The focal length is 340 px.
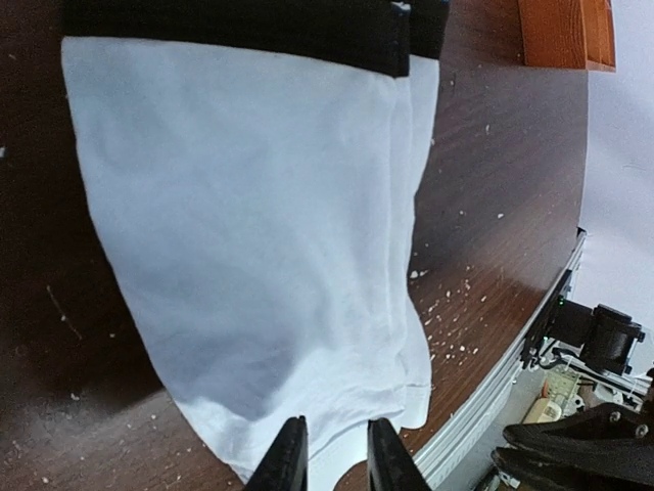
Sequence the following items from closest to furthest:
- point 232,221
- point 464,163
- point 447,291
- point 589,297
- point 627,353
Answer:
point 232,221 → point 464,163 → point 447,291 → point 627,353 → point 589,297

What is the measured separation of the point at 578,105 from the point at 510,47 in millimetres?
269

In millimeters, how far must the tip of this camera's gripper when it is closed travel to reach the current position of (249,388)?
31

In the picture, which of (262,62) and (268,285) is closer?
(262,62)

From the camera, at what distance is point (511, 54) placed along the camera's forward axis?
0.626 ft

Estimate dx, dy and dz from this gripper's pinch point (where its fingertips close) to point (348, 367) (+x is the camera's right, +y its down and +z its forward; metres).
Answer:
(0.003, -0.012, 0.026)

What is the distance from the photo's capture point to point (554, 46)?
182 millimetres

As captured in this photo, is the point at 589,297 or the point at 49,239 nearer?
the point at 49,239

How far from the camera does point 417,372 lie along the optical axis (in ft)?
0.438

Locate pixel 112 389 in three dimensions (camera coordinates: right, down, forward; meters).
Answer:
(-0.068, 0.041, 0.084)

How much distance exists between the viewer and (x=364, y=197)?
97mm

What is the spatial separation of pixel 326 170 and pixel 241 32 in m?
0.042

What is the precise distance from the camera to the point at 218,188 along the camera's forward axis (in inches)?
3.11

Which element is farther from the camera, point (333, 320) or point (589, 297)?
point (589, 297)

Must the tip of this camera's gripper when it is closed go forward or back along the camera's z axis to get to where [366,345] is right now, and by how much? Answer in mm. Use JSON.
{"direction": "forward", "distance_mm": 25}

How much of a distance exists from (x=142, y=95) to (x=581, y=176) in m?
0.575

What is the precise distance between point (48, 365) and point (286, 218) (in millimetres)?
81

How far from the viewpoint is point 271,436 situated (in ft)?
0.359

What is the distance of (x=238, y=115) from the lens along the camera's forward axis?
0.238ft

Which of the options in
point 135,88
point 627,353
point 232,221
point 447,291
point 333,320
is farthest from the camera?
point 627,353

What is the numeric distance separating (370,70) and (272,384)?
0.096 meters

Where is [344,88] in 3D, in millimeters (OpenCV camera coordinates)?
(2, -42, 79)

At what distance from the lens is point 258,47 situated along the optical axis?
6.5 cm

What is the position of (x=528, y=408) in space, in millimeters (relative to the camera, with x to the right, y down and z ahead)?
(446, 355, 660)

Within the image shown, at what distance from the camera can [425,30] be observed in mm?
81

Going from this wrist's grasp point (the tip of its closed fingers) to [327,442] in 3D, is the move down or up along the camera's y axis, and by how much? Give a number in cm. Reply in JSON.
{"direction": "down", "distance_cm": 2.1}

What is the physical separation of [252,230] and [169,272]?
2.5cm
